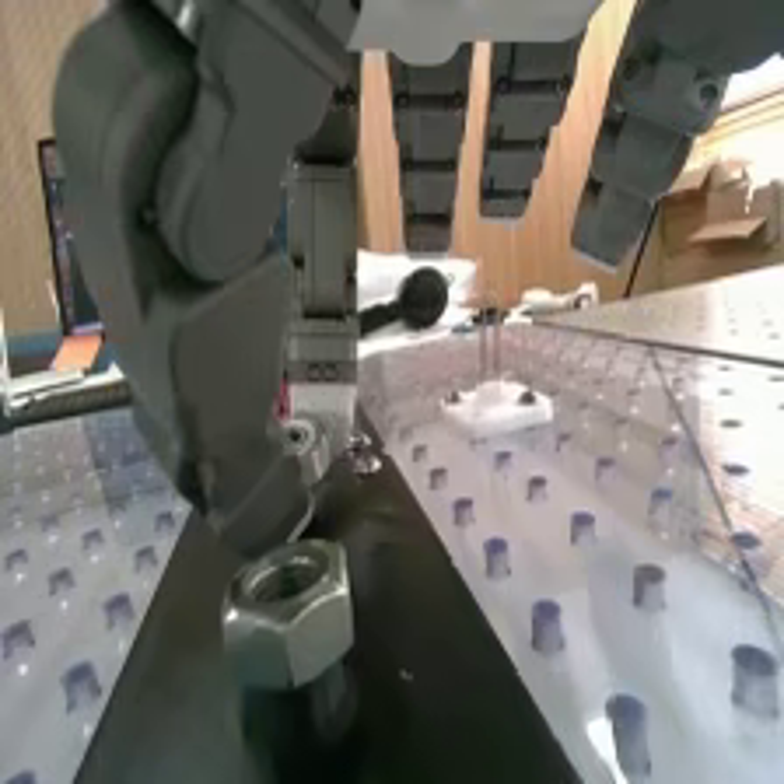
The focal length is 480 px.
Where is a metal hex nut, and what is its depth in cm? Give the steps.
Position in the image: (288, 617)
Endpoints: (225, 614), (351, 614)
Size in pixels = 351 − 225 = 126 px
True size ≈ 1.8 cm
Depth = focal length × true size ÷ size in pixels = 480 × 1.8 ÷ 126 = 6.9 cm
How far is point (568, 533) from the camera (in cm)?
12.3
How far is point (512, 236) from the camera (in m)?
2.753
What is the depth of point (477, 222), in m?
2.633
